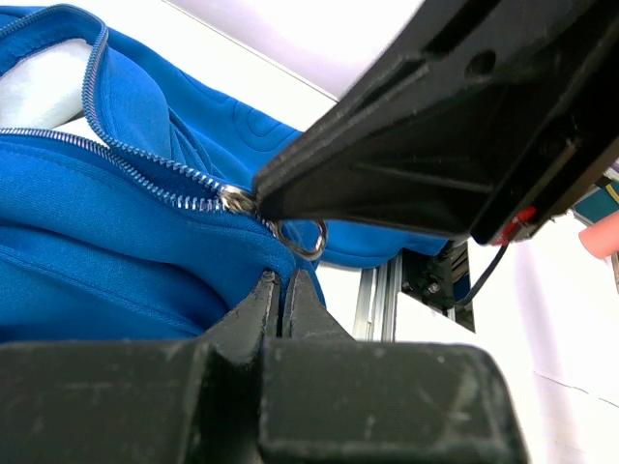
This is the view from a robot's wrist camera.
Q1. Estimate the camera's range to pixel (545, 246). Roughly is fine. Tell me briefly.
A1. The depth of pixel (545, 246) is 67 cm.

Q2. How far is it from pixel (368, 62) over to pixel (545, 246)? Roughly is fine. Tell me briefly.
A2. The distance separating pixel (368, 62) and pixel (545, 246) is roughly 45 cm.

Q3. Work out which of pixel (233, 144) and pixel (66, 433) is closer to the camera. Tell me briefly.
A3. Comparing pixel (233, 144) and pixel (66, 433), the smaller distance from the camera belongs to pixel (66, 433).

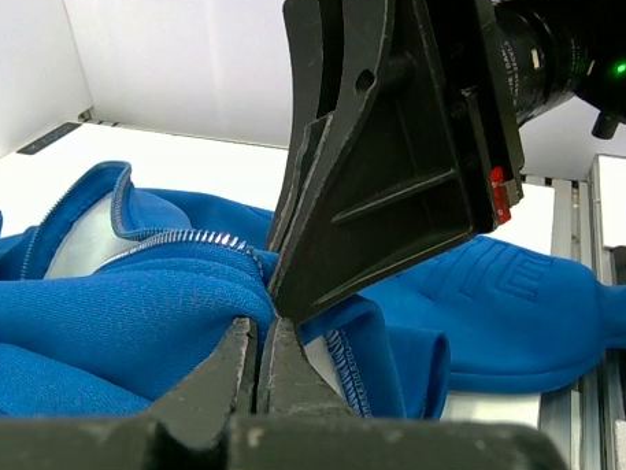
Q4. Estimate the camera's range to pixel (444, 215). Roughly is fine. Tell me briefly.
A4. The depth of pixel (444, 215) is 19 cm.

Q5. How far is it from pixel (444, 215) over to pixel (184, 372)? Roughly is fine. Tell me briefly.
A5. The distance separating pixel (444, 215) and pixel (184, 372) is roughly 10 cm.

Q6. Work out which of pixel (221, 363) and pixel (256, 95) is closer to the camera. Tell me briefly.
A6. Comparing pixel (221, 363) and pixel (256, 95), the smaller distance from the camera belongs to pixel (221, 363).

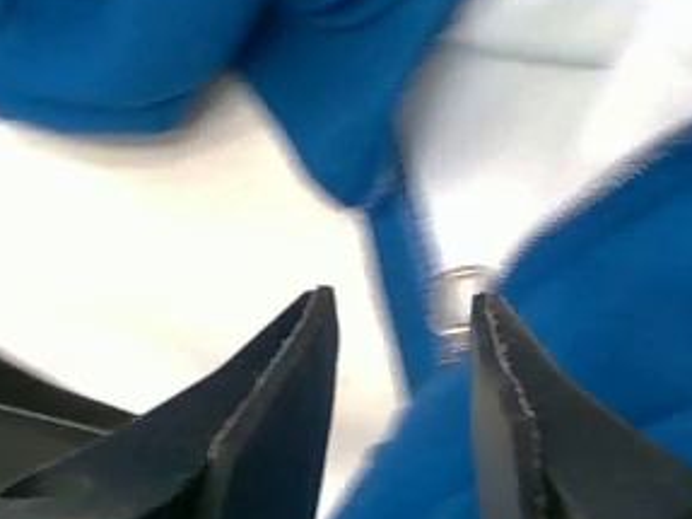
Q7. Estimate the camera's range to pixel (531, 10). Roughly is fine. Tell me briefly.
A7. The depth of pixel (531, 10) is 29 cm.

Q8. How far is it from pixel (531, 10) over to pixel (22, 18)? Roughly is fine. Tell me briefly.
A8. The distance separating pixel (531, 10) and pixel (22, 18) is roughly 22 cm.

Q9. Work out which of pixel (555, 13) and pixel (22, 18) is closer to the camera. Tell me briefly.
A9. Comparing pixel (555, 13) and pixel (22, 18), the smaller distance from the camera belongs to pixel (555, 13).

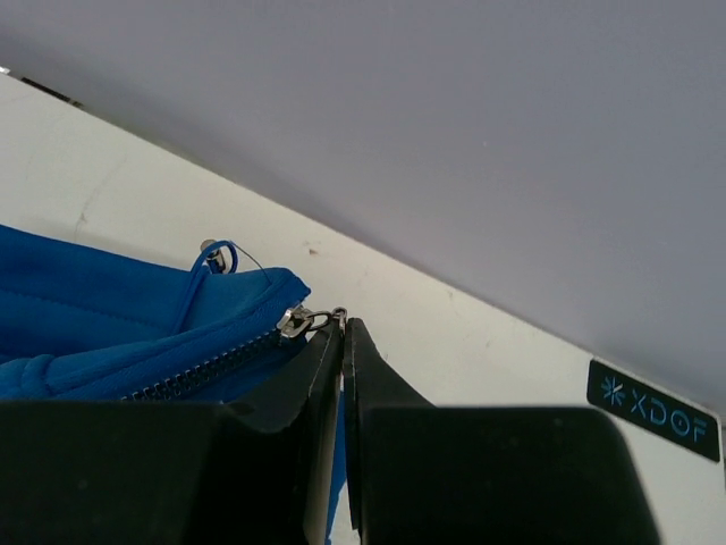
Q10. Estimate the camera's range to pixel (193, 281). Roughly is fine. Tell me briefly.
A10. The depth of pixel (193, 281) is 23 cm.

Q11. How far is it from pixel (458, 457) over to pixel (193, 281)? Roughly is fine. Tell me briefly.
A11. The distance separating pixel (458, 457) and pixel (193, 281) is roughly 22 cm.

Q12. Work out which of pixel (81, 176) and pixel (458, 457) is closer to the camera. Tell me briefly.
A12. Comparing pixel (81, 176) and pixel (458, 457), the smaller distance from the camera belongs to pixel (458, 457).

